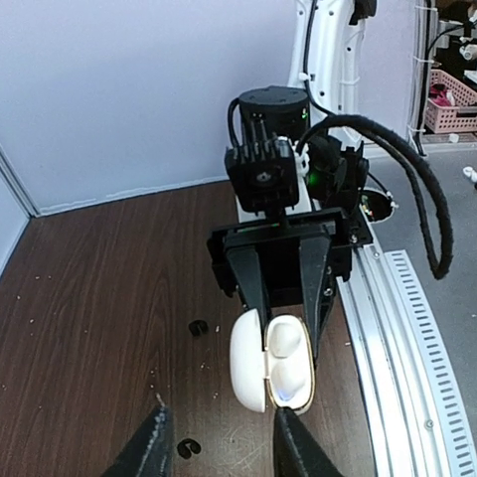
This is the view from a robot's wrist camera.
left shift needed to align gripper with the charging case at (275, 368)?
No
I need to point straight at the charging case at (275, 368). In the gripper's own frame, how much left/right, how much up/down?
Right by 1.0 in, then down by 1.2 in
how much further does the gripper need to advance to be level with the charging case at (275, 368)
2.1 in
